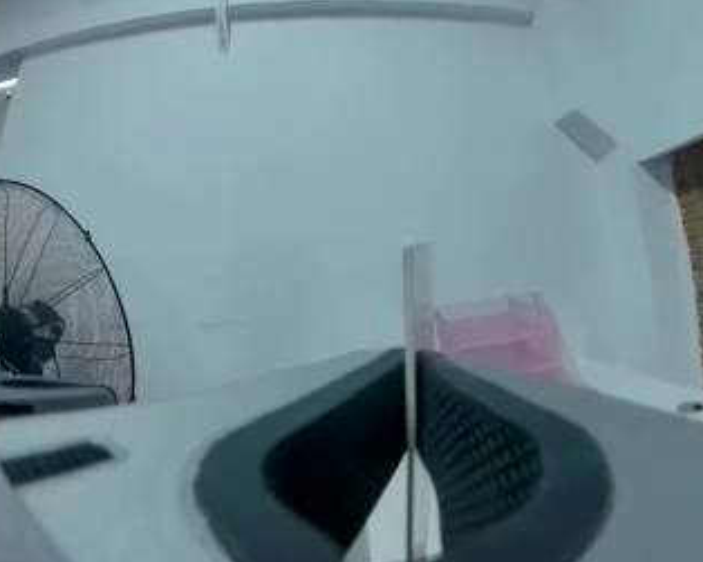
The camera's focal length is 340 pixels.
(1) Judging by depth only, is the point at column 681, row 406 nearer to the viewer than the point at column 614, row 130? Answer yes or no.
Solution: yes
(2) How far is the point at column 558, row 27 from where the picture was taken? In mm, please. Number only.
Solution: 807
(3) Less than 540 mm from the camera: is that where the point at column 435, row 151 is? Answer yes or no.
Solution: no
(4) Estimate depth: the point at column 554, row 119. In mm, please. Number only.
Solution: 952
(5) In three-dimensional space, how far apart are the point at column 583, row 285 and the point at column 614, row 130? In mm, please. Number only.
Solution: 544
(6) What distance is the point at column 583, row 285 from the camera at? In mm, please. Number only.
Solution: 981
(7) What distance separates the point at column 428, row 14 from the camera? In mm, please. Number only.
Solution: 950
